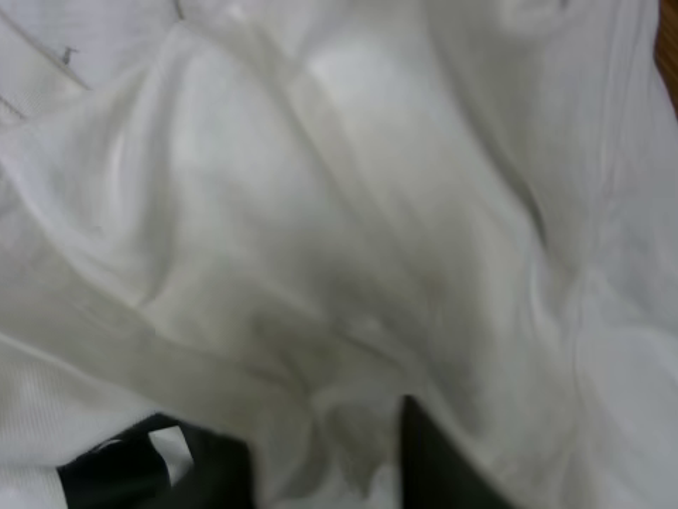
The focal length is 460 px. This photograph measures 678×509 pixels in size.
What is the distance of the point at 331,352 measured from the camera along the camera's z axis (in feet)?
0.435

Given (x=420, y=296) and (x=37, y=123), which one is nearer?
(x=37, y=123)

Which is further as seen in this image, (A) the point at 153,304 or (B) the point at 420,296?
(B) the point at 420,296

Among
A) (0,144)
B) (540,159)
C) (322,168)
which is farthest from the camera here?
(540,159)

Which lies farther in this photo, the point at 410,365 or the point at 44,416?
the point at 410,365

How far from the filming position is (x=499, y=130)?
0.149 metres

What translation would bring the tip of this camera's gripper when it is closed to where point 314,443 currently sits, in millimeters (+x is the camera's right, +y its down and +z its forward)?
(-6, 20, 35)

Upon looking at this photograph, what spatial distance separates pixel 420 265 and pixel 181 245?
7.0 centimetres

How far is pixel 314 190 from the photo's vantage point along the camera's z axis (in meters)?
0.129

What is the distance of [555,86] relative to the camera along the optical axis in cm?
15.6

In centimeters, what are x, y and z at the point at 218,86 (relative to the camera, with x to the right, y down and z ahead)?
(-3.1, -4.4, 11.9)

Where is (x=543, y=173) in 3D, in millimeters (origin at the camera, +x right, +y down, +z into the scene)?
(69, -27, 155)

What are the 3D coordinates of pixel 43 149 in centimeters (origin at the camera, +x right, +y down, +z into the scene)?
(-6.9, -2.5, 10.6)

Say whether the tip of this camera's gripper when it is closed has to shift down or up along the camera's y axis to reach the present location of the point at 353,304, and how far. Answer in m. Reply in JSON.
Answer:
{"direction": "up", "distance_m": 0.019}

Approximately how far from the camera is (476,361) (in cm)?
14.7

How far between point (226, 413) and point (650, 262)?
0.532 ft

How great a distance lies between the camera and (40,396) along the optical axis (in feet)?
0.350

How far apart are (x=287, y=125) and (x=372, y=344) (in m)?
0.068

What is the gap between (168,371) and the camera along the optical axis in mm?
118

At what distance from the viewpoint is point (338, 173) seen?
0.132 m

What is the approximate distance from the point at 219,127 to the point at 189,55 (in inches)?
0.75

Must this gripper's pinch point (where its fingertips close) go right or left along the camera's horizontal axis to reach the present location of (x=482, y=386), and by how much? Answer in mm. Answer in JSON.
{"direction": "right", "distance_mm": 48}

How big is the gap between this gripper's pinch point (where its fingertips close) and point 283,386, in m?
0.036

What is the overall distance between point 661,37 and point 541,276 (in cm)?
10.8

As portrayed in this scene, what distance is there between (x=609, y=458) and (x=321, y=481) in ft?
0.368

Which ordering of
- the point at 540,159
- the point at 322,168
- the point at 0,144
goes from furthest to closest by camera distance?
the point at 540,159
the point at 322,168
the point at 0,144

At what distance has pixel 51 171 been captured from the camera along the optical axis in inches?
4.23
